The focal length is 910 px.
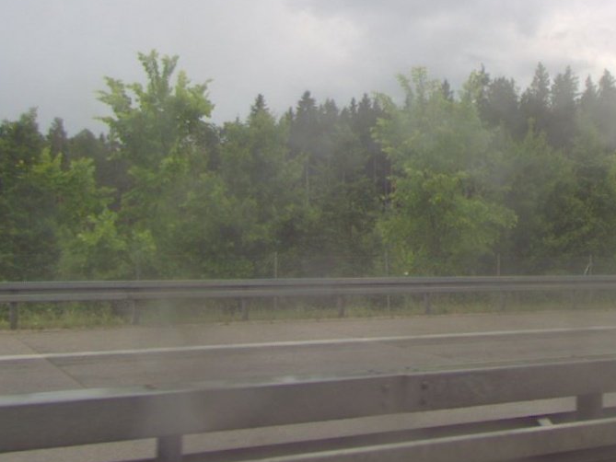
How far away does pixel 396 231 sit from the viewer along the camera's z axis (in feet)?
75.3

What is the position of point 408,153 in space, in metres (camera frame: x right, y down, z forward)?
(2.50, -1.85, 22.19)

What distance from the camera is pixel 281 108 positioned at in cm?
2081

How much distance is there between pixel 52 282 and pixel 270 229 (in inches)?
257

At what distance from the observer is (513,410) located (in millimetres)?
4272

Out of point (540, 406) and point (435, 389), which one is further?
point (540, 406)

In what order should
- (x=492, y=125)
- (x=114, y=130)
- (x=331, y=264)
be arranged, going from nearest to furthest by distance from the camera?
(x=114, y=130) → (x=331, y=264) → (x=492, y=125)

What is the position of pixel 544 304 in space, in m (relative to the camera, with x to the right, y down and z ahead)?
(5.16, 1.53, 19.40)

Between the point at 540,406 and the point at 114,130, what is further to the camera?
the point at 114,130

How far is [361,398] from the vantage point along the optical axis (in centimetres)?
350

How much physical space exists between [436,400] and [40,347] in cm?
942

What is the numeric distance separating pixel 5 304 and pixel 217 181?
23.0 feet

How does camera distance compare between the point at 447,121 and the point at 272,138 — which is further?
the point at 447,121

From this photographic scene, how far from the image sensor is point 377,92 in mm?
23451

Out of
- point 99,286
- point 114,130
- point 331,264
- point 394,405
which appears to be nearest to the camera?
point 394,405

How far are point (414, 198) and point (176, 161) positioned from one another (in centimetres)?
609

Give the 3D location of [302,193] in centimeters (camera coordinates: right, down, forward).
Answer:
(-9, -82, 2092)

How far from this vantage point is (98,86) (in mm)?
19584

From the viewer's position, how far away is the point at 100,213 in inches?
731

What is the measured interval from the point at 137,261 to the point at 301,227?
3.78m

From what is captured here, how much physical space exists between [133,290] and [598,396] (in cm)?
1248

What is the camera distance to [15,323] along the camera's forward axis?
14.9 metres

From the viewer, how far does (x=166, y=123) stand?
19729 millimetres
